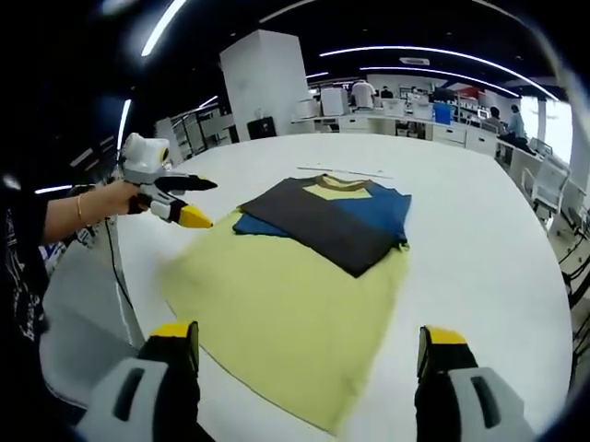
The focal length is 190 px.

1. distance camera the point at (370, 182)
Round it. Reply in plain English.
About 41 centimeters from the camera.
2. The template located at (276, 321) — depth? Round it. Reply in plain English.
It's about 20 centimeters away.
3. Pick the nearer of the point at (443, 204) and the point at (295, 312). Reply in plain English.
Should be the point at (295, 312).
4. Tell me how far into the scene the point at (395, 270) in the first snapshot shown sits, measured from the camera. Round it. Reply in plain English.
Roughly 22 centimeters from the viewpoint.
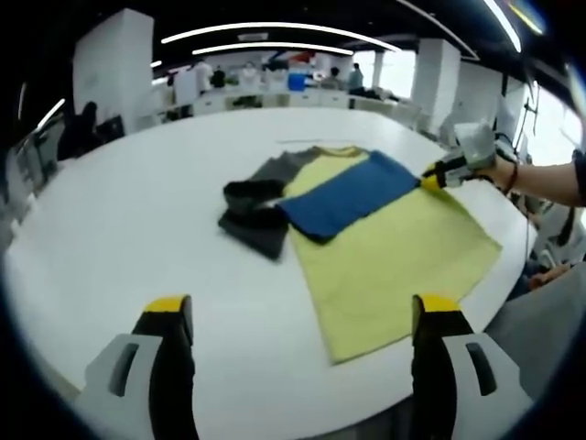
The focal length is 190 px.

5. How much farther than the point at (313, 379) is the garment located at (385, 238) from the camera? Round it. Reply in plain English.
13 centimeters, approximately.
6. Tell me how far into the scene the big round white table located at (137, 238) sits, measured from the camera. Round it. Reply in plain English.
About 22 centimeters from the camera.
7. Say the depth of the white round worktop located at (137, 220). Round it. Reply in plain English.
I'd say 25 centimeters.
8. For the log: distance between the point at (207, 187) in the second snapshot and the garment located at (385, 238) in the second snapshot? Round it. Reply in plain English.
It's about 30 centimeters.
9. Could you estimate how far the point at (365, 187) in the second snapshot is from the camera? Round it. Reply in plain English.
Approximately 34 centimeters.
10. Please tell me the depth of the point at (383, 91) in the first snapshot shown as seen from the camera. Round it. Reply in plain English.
The camera is 423 centimeters from the point at (383, 91) in the first snapshot shown.
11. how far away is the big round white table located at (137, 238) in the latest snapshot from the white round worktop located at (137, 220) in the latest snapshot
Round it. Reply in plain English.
Somewhere around 5 centimeters.
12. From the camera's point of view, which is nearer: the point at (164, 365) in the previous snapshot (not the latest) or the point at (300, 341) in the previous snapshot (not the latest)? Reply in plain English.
The point at (164, 365) in the previous snapshot (not the latest) is in front.
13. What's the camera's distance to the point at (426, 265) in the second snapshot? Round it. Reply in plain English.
Close to 21 centimeters.
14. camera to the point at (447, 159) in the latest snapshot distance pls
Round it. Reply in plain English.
It's 31 centimeters away.
